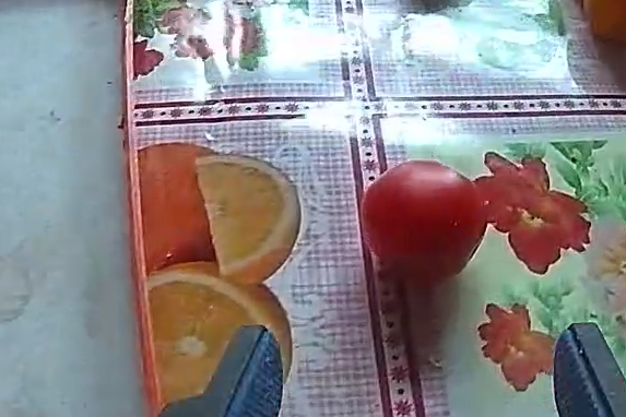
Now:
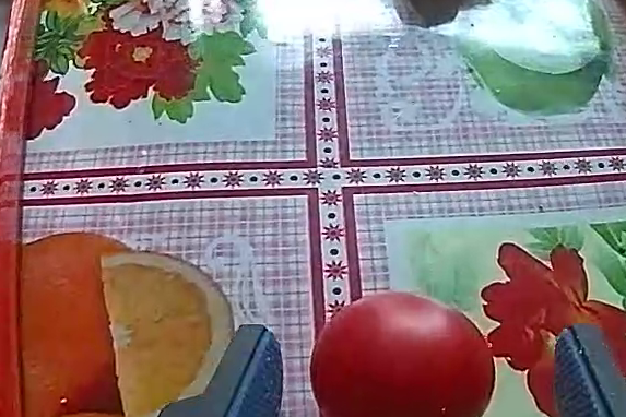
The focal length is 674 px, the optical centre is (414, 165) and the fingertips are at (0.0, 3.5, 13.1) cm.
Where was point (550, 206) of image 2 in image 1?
[520, 130]
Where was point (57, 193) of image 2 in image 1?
[155, 117]
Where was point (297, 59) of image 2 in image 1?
[333, 30]
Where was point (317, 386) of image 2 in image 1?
[361, 235]
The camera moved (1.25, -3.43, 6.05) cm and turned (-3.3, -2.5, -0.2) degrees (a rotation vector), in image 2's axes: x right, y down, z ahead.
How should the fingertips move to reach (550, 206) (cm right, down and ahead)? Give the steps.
Match in image 1: (520, 130)
Lens distortion: small
With the camera's turn undone = (520, 130) rotated by (3.3, 2.5, 0.2) degrees = (551, 91)
Disparity in y = 91 − 206 = -115 px
Pixels from centre = 91 − 165 = -74 px
Depth = (focal length × move down − pixels from centre × move ahead) ÷ disparity = (674 × (-3.43) − (-74) × 6.05) ÷ (-115) = (-2311.82 − (-447.7)) ÷ (-115) = -1864.12 ÷ (-115) = 16.2 cm
Right of the camera = (x − centre x) × depth ÷ focal length = (550 − 414) × 16.2 ÷ 674 = 3.3 cm
Down from the camera = (y − centre y) × depth ÷ focal length = (206 − 165) × 16.2 ÷ 674 = 1.0 cm
Offset = (right, down, depth) − fingertips = (3.3, 1.0, 16.2) − (0.0, 3.5, 13.1) = (3.3, -2.5, 3.1) cm
Between the fingers? no
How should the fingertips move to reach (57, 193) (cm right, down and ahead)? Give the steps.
Match in image 1: (155, 117)
Lens distortion: too large to triangulate
Depth by eye ≈ 14.7 cm
Right of the camera ≈ -8.6 cm
Down from the camera ≈ 0.7 cm
Offset = (right, down, depth) − fingertips = (-8.6, 0.7, 14.7) − (0.0, 3.5, 13.1) = (-8.6, -2.8, 1.6) cm
Between the fingers? no
